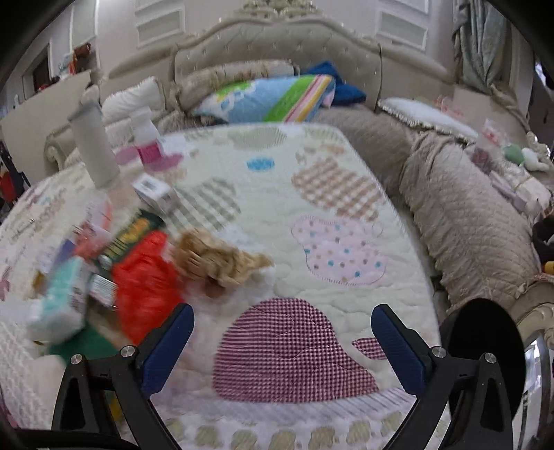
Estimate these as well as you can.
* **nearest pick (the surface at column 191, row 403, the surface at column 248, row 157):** The surface at column 191, row 403
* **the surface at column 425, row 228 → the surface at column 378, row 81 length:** 1119 mm
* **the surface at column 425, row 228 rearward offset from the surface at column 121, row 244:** 608 mm
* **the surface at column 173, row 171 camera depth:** 300 mm
